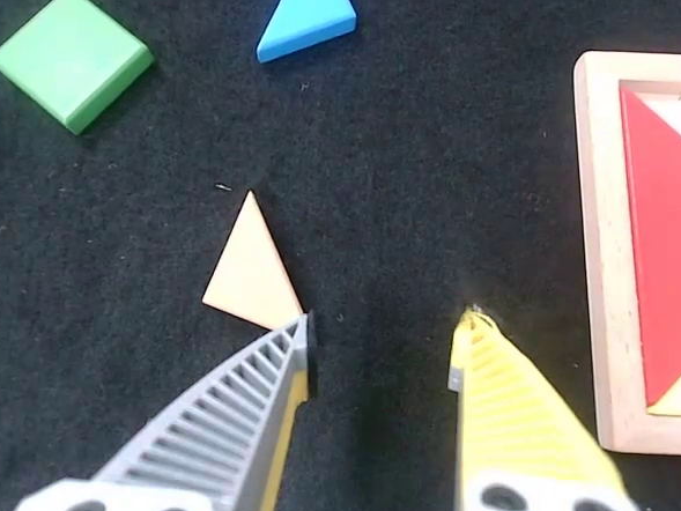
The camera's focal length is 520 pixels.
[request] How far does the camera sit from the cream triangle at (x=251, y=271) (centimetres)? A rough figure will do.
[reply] 15
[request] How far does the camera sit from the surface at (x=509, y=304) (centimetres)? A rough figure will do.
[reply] 15
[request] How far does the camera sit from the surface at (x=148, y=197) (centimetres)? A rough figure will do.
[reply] 16
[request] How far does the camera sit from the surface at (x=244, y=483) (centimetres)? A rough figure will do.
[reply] 8
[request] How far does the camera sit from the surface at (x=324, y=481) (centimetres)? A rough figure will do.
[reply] 14
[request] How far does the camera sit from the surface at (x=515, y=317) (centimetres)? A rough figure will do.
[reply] 15
